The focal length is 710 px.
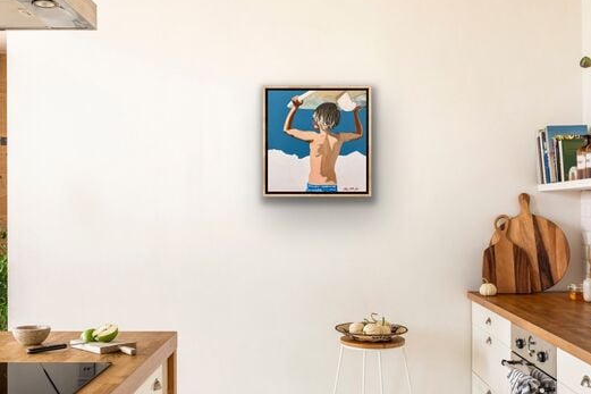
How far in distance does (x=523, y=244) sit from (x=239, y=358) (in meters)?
1.72

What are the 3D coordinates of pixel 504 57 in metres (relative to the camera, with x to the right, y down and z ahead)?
(1.20, -0.80, 4.04)

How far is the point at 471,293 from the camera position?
3924mm

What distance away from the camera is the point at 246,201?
13.3 ft

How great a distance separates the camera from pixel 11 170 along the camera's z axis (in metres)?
4.08

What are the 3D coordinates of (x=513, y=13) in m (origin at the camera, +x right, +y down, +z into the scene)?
(1.25, -1.05, 4.05)

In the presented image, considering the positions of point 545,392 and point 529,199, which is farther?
point 529,199

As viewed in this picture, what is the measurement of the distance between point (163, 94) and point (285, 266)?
120 centimetres

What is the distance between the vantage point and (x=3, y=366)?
2180mm

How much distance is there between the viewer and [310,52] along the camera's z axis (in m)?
4.05

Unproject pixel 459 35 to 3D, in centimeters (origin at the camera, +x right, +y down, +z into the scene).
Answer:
(94, -92, 405)

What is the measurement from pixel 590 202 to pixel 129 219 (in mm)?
2577

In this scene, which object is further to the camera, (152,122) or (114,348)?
(152,122)

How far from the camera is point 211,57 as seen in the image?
13.4 ft

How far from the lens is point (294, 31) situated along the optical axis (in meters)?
4.06

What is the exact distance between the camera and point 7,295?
422 centimetres

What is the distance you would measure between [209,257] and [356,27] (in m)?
1.55

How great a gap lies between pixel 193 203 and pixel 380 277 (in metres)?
1.15

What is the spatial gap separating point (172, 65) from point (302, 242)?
125cm

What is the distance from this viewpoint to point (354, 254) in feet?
13.2
